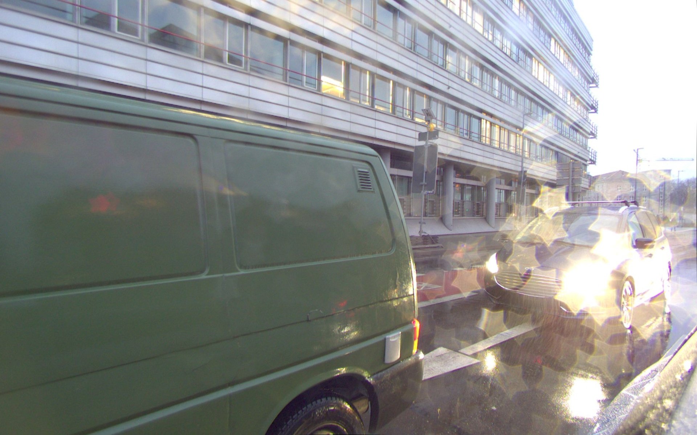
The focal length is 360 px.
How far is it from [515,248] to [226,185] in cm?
525

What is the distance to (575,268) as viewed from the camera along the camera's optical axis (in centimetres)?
471

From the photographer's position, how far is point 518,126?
27.4 m

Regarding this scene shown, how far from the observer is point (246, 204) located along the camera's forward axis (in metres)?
1.35

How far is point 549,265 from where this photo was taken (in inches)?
189

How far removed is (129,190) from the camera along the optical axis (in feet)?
3.73

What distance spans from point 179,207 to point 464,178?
23.8m

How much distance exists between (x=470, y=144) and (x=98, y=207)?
889 inches

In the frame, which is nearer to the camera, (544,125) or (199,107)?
(199,107)

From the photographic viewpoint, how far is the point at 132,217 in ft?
3.71

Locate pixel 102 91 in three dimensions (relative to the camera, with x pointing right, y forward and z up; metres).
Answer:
(-0.86, 1.28, 0.42)

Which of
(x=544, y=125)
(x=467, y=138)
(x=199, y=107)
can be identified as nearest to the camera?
(x=199, y=107)

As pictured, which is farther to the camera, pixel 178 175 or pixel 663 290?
pixel 663 290

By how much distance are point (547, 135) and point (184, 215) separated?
3573 centimetres

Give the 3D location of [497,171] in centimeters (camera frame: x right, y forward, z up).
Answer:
(1087, 2547, 286)

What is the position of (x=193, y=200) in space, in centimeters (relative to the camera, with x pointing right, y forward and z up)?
(-51, 123, 4)

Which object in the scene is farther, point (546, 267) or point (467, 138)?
point (467, 138)

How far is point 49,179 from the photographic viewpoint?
110cm

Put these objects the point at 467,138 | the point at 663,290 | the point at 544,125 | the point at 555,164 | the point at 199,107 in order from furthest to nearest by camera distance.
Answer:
1. the point at 555,164
2. the point at 544,125
3. the point at 467,138
4. the point at 663,290
5. the point at 199,107

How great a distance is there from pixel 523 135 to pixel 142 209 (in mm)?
31144

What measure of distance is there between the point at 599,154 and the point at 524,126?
90.1ft

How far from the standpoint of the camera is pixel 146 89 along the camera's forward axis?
1.26 metres

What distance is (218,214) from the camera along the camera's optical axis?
126cm
